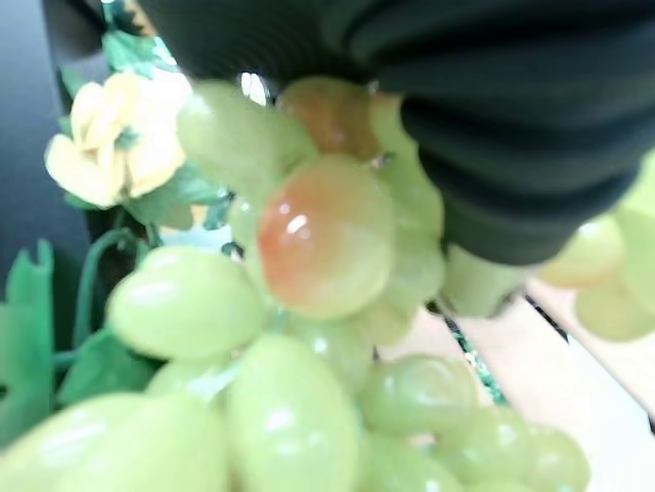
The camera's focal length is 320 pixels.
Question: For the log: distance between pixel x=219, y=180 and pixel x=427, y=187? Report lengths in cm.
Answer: 4.7 cm

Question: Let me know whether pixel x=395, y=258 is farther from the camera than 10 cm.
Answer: no

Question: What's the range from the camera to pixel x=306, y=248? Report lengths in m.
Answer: 0.062 m

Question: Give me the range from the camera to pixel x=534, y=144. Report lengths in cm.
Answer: 4.7 cm

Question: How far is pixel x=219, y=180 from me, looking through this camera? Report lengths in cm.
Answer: 6.9 cm

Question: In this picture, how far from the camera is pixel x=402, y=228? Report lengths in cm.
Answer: 7.7 cm

